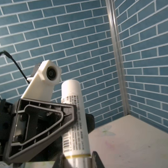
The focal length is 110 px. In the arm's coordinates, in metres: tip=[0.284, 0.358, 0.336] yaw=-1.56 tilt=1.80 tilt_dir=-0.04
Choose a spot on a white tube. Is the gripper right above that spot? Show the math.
White tube: pixel (81, 133)
Spot straight below the gripper: (75, 157)
Offset right in the picture ≈ 0.010 m
Offset up in the picture ≈ 0.008 m
Picture right, in the arm's axes = (cos(yaw), sin(yaw)) = (cos(-1.56), sin(-1.56)) = (0.011, -1.000)
Picture up, in the arm's axes = (-sin(yaw), cos(yaw)) = (1.000, 0.011)
Move = offset right · picture right + offset up · picture up = 0.010 · (0.011, -1.000) + 0.008 · (1.000, 0.011) = (0.008, -0.010) m
New position = tip + move = (0.284, 0.358) + (0.008, -0.010) = (0.292, 0.348) m
Length of the move = √(0.008² + (-0.010)²) = 0.013 m
Lined up (within 0.02 m)? 0.013 < 0.02, so yes
